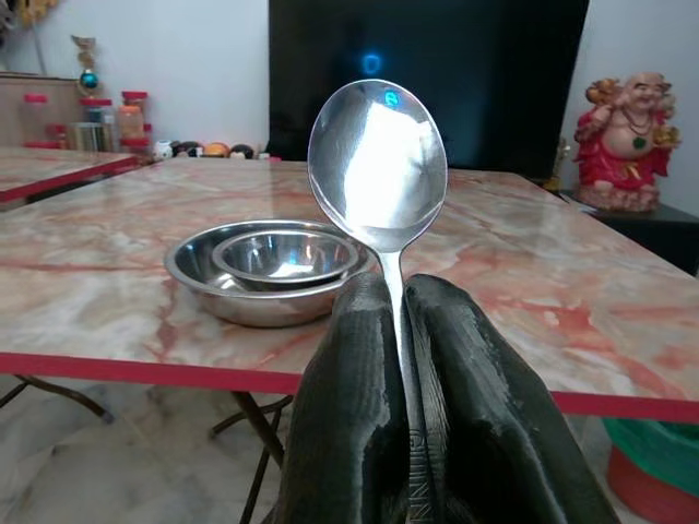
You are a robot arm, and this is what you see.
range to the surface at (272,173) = 96.3 cm.
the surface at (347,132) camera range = 12.6 cm.
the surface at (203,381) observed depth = 29.8 cm.
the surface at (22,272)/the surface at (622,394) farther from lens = The surface at (22,272).
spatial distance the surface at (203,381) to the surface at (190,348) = 2.9 cm.
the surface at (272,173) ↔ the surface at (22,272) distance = 58.6 cm.
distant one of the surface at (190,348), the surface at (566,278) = The surface at (566,278).
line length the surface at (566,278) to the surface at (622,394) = 19.5 cm.
